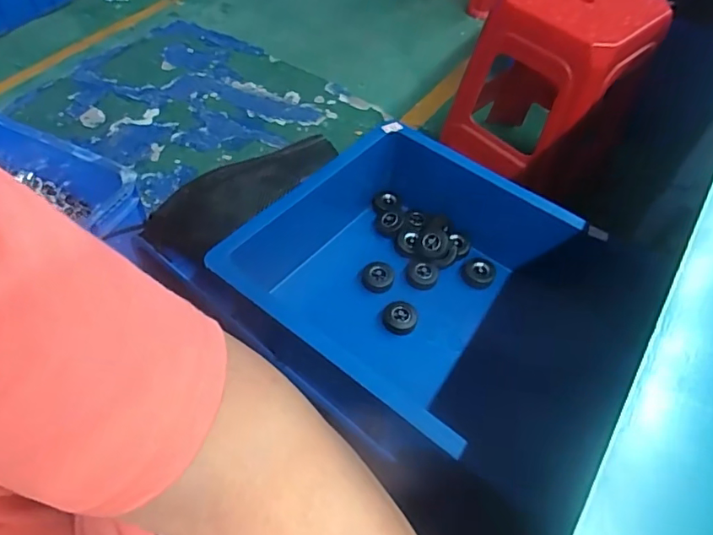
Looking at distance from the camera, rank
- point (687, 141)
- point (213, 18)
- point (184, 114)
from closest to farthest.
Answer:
1. point (687, 141)
2. point (184, 114)
3. point (213, 18)

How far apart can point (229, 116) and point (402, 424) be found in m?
1.390

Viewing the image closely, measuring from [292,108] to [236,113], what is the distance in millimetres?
176

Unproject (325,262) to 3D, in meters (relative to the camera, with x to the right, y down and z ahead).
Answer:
(-0.041, -0.006, 0.664)

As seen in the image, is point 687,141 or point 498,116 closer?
point 687,141

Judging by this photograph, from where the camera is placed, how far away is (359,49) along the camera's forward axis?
6.290 feet

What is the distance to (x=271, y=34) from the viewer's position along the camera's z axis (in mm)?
2022

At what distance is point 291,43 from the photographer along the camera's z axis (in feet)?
6.521

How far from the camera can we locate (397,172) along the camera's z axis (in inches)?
26.72

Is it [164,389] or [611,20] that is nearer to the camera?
[164,389]

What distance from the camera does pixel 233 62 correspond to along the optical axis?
6.094 ft

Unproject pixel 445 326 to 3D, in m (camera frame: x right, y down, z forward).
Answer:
(0.103, 0.069, 0.605)

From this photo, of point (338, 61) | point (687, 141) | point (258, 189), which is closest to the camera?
point (258, 189)

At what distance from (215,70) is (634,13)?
129.9 centimetres

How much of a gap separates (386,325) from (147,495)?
1.412 feet

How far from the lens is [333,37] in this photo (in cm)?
195.6

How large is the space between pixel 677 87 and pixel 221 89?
135.5 cm

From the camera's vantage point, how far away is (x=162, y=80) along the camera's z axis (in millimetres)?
1813

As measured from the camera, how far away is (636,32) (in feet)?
3.641

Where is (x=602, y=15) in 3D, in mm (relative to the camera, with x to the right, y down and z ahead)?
(530, -543, 1143)

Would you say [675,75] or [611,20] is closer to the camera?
[611,20]

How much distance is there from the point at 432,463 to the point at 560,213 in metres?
0.319

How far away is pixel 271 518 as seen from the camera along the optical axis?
0.181m
